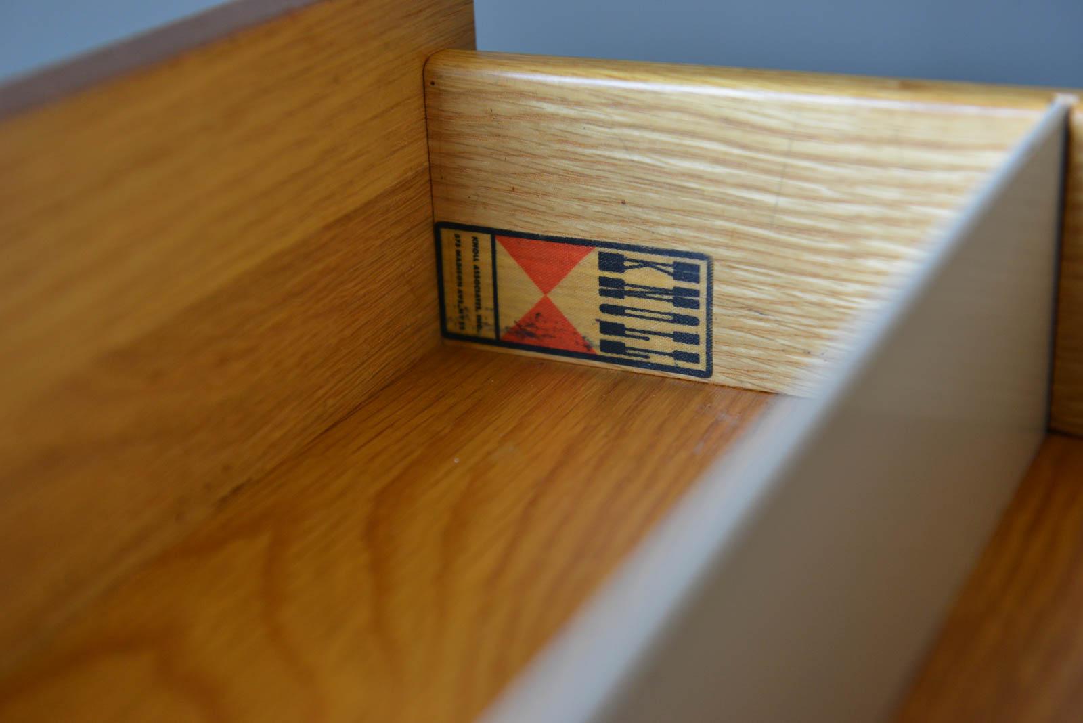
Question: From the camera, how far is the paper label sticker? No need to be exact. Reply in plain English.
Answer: Measured from the camera, the paper label sticker is 37 cm away.

